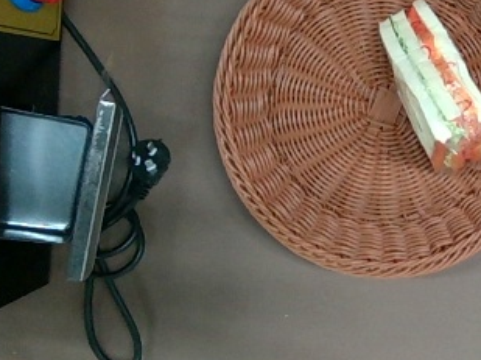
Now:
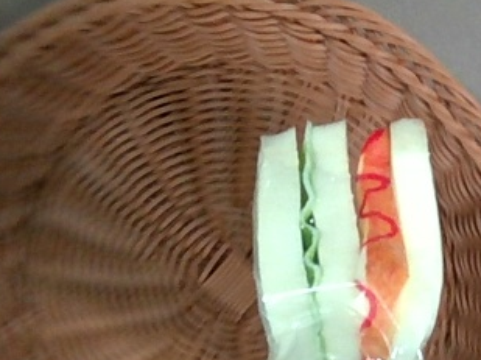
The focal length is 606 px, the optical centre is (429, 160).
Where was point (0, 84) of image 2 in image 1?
[247, 35]
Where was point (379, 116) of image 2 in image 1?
out of view
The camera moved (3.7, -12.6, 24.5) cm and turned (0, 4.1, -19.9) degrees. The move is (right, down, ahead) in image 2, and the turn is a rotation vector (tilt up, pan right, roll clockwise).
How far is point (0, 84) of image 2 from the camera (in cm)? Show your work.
Match in image 1: (247, 35)
Lens distortion: small
Corrected for the turn = (247, 35) rotated by (0, -4.1, 19.9) degrees = (255, -31)
Shift in x = 255 − 0 = 255 px
Pixels from centre = 255 − 429 = -174 px
Depth = (focal length × move right − pixels from centre × move ahead) / shift = (606 × 3.7 − (-174) × 24.5) / 255 = (2242.2 − (-4263)) / 255 = 6505.2 / 255 = 25.5 cm
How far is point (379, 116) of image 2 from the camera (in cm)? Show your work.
Match in image 1: out of view, so can't triangulate
Depth by eye ≈ 28.5 cm
